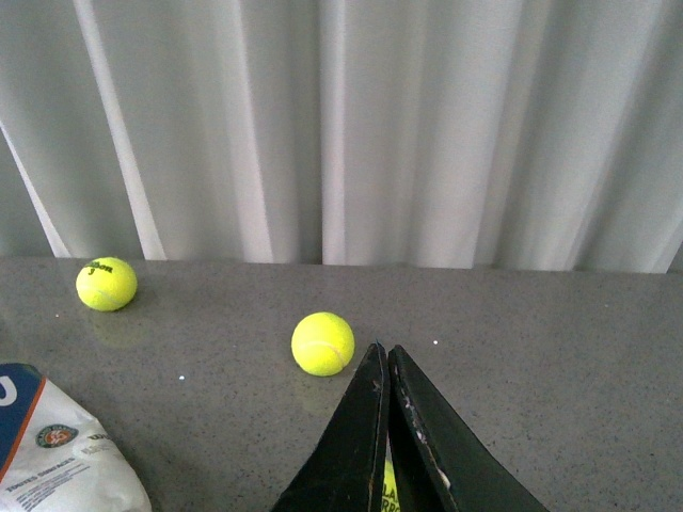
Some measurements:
Operator: Using depth, how far is the spot at pixel (377,165) from the spot at pixel (600,468) in inches?
Robot: 17 inches
Operator: delta depth the spot at pixel (509,323) vs the spot at pixel (451,436) in inches?
Robot: 19 inches
Operator: Who's closer to the camera, the spot at pixel (188,234) or the spot at pixel (600,468)?
Robot: the spot at pixel (600,468)
Operator: Which sits closer to the camera, the spot at pixel (377,165) or the spot at pixel (206,479), in this frame?
Robot: the spot at pixel (206,479)
Operator: I want to know how far the spot at pixel (96,329) is from the camera. (in inches)
Robot: 21 inches
